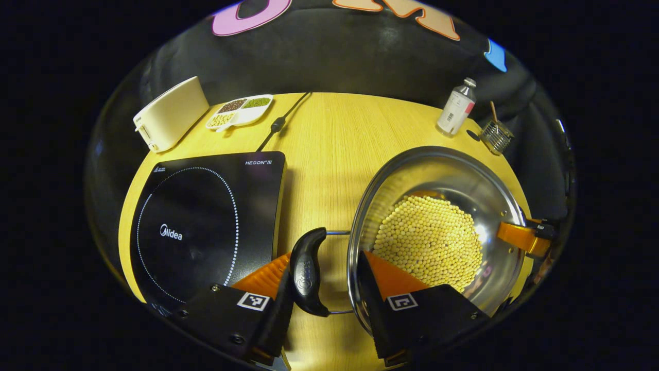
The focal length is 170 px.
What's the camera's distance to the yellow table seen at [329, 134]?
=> 0.278 m
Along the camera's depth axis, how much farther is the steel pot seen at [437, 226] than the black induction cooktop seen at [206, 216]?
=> 0.038 m
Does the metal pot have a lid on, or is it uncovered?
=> The pot is uncovered.
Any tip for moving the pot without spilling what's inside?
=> Keep it level, grip the handles
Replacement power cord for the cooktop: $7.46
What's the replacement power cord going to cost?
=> $7.46
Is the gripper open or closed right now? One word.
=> Open
